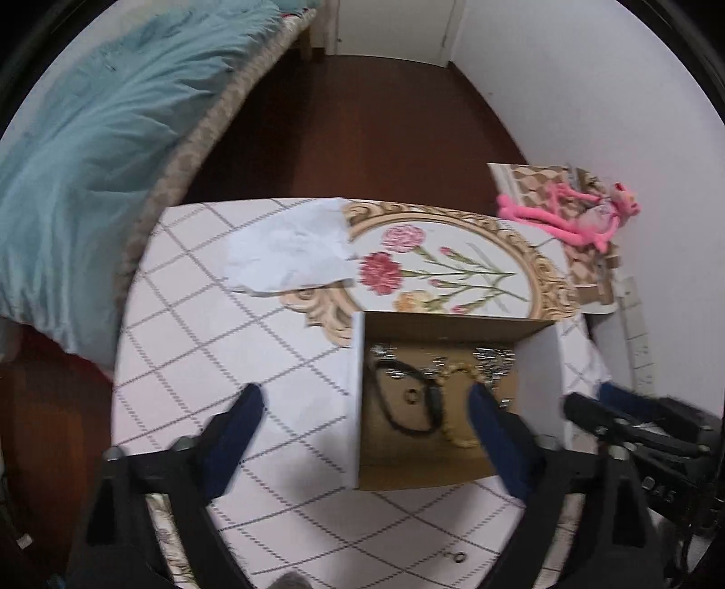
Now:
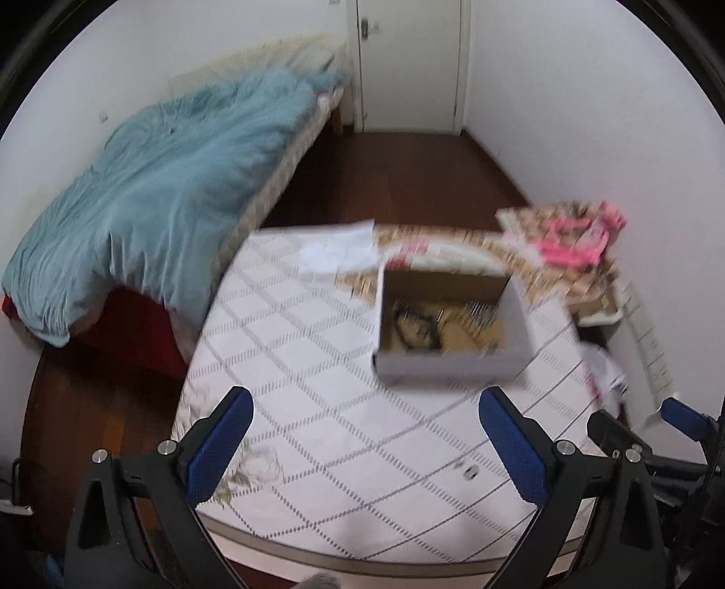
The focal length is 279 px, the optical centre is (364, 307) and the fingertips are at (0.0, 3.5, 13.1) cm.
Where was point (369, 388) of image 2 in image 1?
[342, 476]
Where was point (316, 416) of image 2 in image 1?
[276, 513]
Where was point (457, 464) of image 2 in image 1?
[445, 552]
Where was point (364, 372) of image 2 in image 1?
[334, 455]
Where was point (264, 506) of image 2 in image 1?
out of view
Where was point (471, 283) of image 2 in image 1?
[485, 326]
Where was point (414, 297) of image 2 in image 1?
[404, 340]
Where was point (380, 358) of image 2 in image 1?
[360, 482]
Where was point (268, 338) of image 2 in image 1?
[197, 403]
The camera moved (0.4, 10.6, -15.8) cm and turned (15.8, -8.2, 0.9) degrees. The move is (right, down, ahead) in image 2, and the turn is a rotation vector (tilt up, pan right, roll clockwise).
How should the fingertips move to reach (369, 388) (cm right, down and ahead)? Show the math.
Match in image 1: (342, 476)
Lens distortion: too large to triangulate
Depth by eye: about 32.0 cm
Right of the camera: about 0.5 cm
Down from the camera: about 9.5 cm
From the fingertips = (right, down, depth) - fingertips = (0.5, 9.5, 32.0) - (0.0, 3.5, 13.1) = (0.5, 6.0, 18.9) cm
Is that point where the fingertips would close? no
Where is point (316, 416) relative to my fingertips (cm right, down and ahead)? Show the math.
Match in image 1: (276, 513)
Lens distortion: too large to triangulate
Depth by eye: about 30.1 cm
Right of the camera: about -5.6 cm
Down from the camera: about 12.5 cm
From the fingertips = (right, down, depth) - fingertips = (-5.6, 12.5, 30.1) - (0.0, 3.5, 13.1) = (-5.6, 9.0, 17.0) cm
Is that point where the fingertips would close? no
